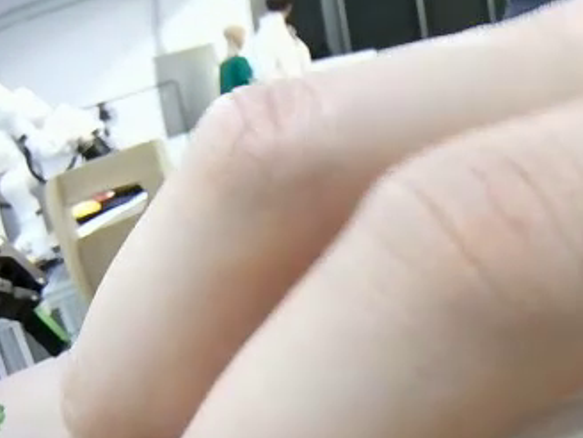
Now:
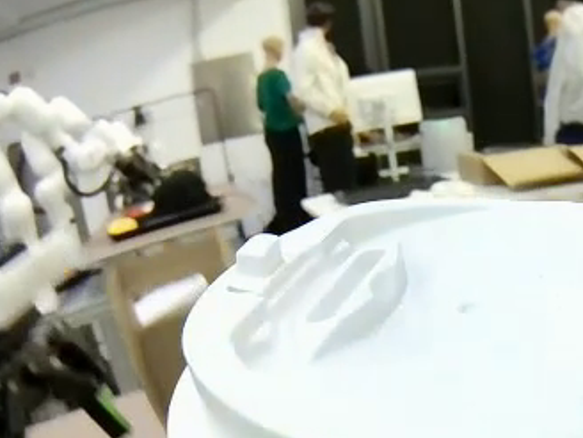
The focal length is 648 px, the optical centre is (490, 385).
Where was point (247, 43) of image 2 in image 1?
[209, 34]
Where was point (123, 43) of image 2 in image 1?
[85, 40]
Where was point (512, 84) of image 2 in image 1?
hidden
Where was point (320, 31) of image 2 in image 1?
[281, 15]
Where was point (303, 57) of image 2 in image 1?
[264, 42]
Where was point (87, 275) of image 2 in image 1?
[54, 263]
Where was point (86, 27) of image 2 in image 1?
[47, 26]
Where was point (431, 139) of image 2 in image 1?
hidden
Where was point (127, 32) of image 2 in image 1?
[88, 29]
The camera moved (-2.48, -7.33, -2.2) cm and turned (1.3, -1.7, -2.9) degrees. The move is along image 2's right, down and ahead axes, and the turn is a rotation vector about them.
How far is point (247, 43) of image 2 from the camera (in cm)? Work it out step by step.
In image 1: (209, 34)
Lens distortion: too large to triangulate
Depth by eye ≈ 501.2 cm
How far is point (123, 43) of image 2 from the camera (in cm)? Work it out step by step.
In image 1: (85, 40)
Lens distortion: too large to triangulate
Depth by eye ≈ 446.9 cm
